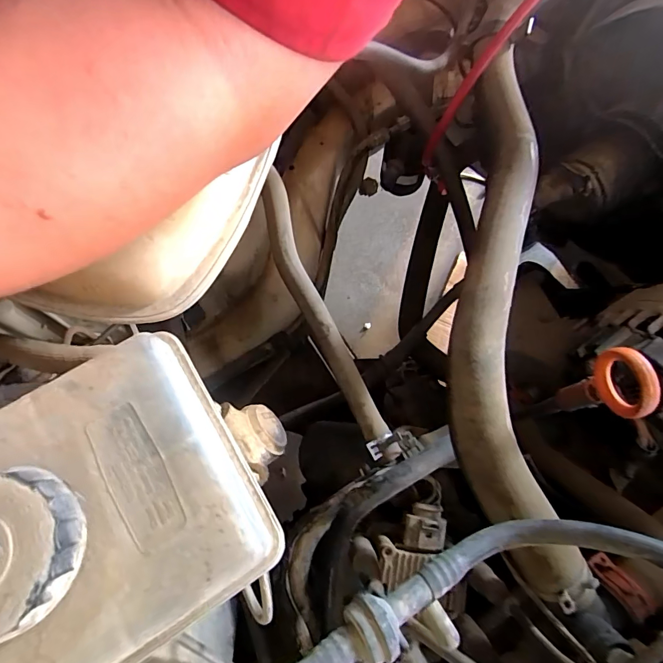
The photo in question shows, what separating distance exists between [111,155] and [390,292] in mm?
972

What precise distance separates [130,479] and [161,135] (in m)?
0.121

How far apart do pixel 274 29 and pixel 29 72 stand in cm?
7.6

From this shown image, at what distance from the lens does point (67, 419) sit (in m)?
0.150

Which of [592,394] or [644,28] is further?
[644,28]

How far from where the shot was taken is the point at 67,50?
0.395 ft

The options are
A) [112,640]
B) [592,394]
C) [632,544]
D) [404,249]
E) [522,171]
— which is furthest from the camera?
[404,249]

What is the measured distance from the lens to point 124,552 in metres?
0.136

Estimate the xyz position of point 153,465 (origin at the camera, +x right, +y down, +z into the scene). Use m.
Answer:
(-0.064, 0.049, 0.145)

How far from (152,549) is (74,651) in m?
0.035

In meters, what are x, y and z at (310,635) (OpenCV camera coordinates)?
(-0.017, 0.246, 0.324)

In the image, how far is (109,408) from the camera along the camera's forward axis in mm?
150

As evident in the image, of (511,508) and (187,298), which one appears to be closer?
(187,298)

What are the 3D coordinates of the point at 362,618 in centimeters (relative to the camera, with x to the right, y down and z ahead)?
(1.4, 12.8, 17.9)

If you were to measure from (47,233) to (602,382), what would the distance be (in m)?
0.293

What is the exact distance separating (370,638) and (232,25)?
244 mm

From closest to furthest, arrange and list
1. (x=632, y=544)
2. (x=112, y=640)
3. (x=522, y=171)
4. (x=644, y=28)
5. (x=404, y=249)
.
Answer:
(x=112, y=640) < (x=632, y=544) < (x=522, y=171) < (x=644, y=28) < (x=404, y=249)

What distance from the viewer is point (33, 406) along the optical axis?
0.151m

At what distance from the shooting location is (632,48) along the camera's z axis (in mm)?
446

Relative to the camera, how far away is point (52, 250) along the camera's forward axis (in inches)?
5.70

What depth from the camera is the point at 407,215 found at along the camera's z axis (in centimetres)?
114.7

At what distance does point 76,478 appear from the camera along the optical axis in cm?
14.3

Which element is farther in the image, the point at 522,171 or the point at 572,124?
the point at 572,124
